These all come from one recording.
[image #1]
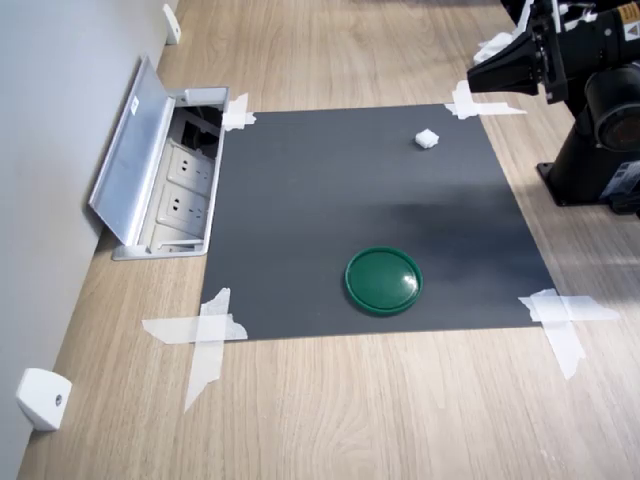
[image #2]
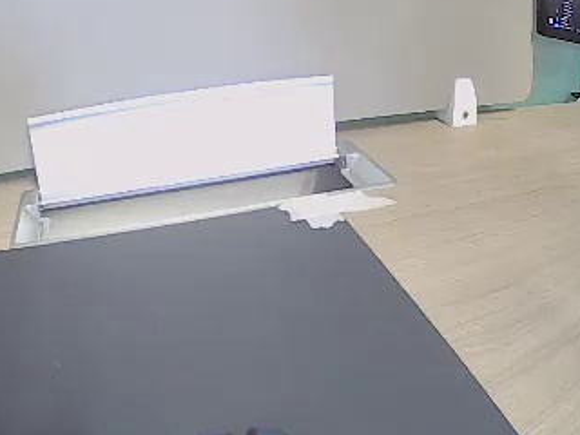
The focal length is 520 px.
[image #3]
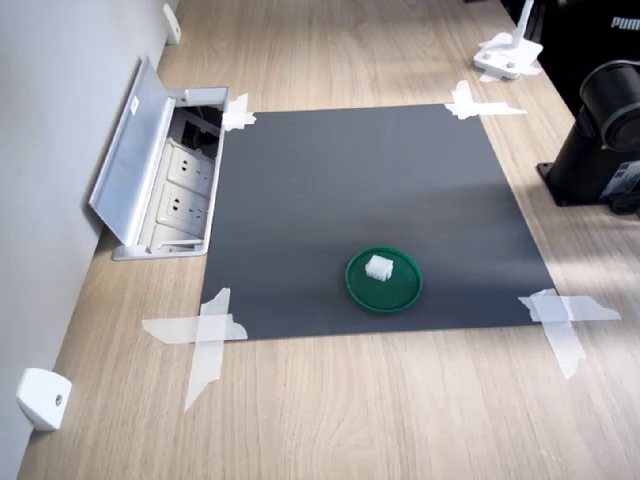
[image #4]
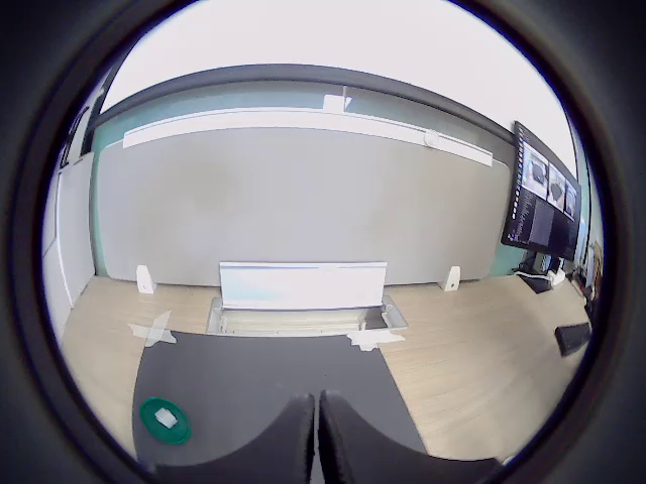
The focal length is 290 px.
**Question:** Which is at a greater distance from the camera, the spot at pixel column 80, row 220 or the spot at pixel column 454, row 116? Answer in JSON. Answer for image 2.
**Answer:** {"value": "spot at pixel column 454, row 116"}

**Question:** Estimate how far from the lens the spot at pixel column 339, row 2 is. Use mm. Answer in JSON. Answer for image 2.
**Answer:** {"value_mm": 494}

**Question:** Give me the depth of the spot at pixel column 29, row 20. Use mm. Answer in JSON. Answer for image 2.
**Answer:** {"value_mm": 395}

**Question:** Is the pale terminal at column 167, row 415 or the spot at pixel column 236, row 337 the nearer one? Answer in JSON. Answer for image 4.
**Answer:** {"value": "pale terminal at column 167, row 415"}

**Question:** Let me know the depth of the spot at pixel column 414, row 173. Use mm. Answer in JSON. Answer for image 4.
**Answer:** {"value_mm": 487}

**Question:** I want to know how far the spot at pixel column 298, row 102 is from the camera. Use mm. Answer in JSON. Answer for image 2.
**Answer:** {"value_mm": 518}

